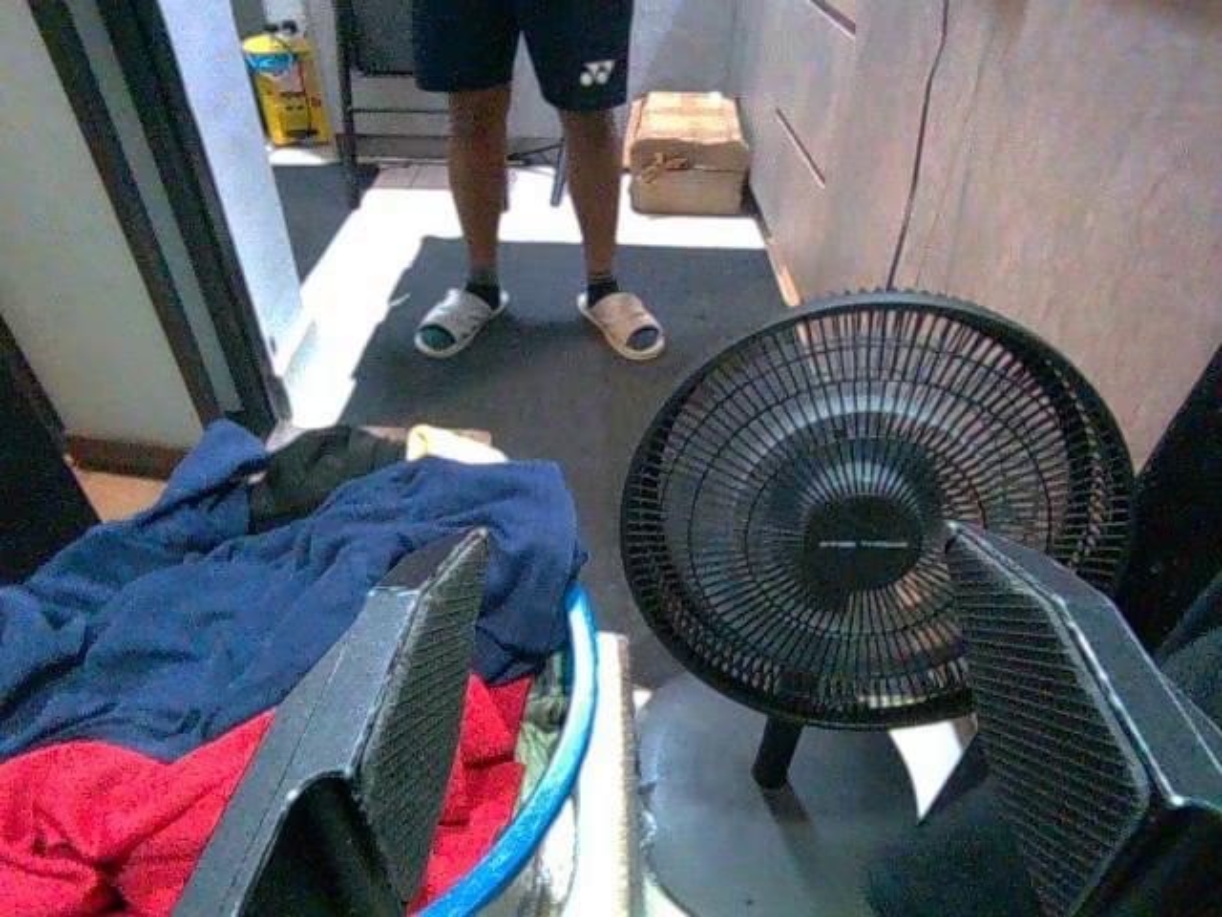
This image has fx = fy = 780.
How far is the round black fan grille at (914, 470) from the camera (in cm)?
52.1
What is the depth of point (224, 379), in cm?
118.9
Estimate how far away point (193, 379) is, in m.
1.08
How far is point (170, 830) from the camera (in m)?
0.28
